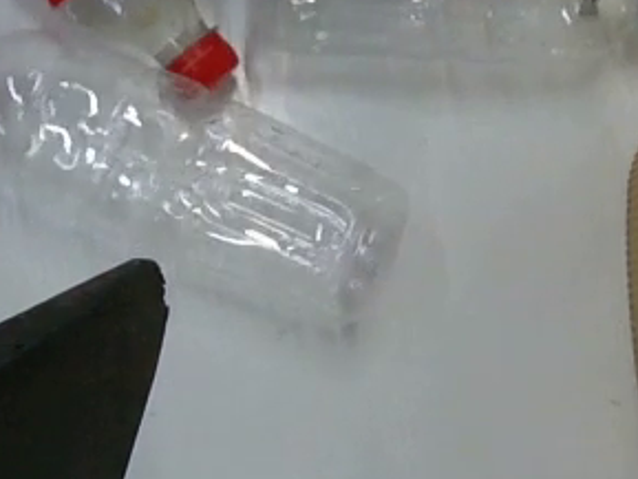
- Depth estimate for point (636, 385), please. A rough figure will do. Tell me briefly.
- Point (636, 385) sits about 16 in away.
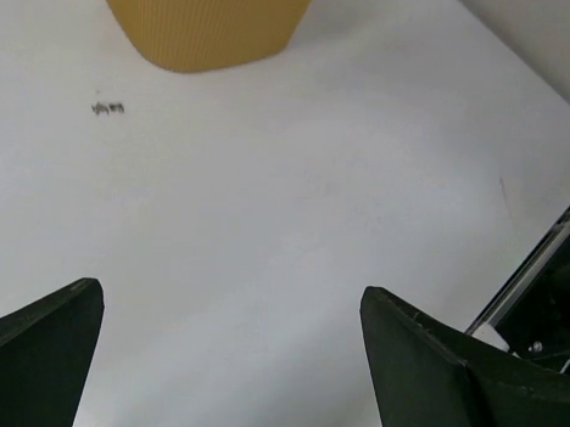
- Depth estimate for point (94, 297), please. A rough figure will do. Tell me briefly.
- Point (94, 297) sits about 6 in away.
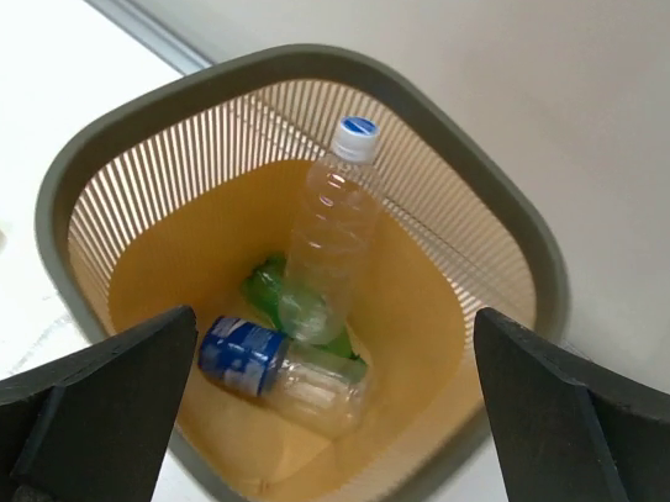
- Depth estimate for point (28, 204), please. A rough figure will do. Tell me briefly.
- Point (28, 204) sits about 21 in away.
